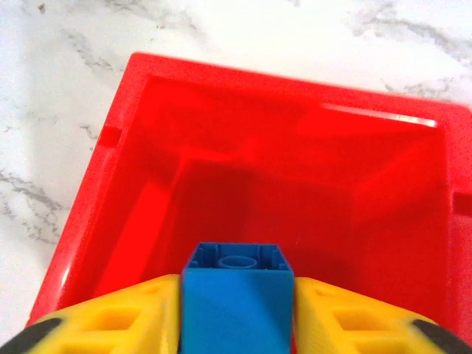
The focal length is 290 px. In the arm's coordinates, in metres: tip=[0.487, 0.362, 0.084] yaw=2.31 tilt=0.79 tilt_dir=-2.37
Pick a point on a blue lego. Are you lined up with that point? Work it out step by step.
Blue lego: pixel (237, 299)
Going straight down, the gripper lands at: (237, 291)
Error right in the picture ~ 0.000 m
Error up in the picture ~ -0.001 m
Picture right, in the arm's axes = (cos(yaw), sin(yaw)) = (cos(2.31), sin(2.31)) = (-0.674, 0.739)
Picture up, in the arm's axes = (-sin(yaw), cos(yaw)) = (-0.739, -0.674)
Move = error right * picture right + error up * picture up = 0.000 * (-0.674, 0.739) + (-0.001) * (-0.739, -0.674) = (0.001, 0.001) m
Goal = tip + move = (0.487, 0.362) + (0.001, 0.001) = (0.488, 0.363) m
Length of the move = sqrt(0.001**2 + 0.001**2) = 0.001 m
Lined up (within 0.02 m)? 0.001 < 0.02, so yes
